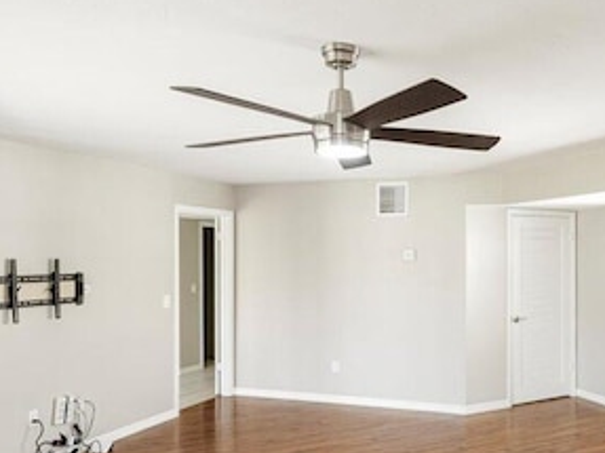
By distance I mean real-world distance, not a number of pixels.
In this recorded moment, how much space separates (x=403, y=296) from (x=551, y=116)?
3.19 m

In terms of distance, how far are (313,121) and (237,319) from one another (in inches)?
197

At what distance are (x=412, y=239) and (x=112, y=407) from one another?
3.09 meters

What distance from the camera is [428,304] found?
5.99 meters

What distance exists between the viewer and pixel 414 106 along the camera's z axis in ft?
6.97

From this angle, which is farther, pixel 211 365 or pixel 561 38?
pixel 211 365

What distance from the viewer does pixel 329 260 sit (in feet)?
21.5

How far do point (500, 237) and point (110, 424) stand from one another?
155 inches

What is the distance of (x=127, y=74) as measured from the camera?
298cm

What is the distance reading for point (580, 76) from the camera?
100 inches

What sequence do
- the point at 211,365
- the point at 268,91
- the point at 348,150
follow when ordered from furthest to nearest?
the point at 211,365, the point at 268,91, the point at 348,150

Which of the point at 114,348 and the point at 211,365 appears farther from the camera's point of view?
the point at 211,365

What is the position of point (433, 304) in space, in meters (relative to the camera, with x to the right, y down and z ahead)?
(1.34, 0.79, 5.96)

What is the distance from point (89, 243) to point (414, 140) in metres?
3.63

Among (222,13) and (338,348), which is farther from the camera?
(338,348)

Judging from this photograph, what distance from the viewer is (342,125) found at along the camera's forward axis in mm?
2397

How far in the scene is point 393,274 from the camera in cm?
622

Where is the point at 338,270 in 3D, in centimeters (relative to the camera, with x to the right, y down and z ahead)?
(42, 48, 651)

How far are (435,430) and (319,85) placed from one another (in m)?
3.66

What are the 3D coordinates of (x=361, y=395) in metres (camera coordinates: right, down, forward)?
(0.65, 1.79, 6.36)

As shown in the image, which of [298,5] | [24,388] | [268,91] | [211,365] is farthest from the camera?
[211,365]

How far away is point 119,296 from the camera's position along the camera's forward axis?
5.78 m

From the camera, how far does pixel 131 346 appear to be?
5.88 metres
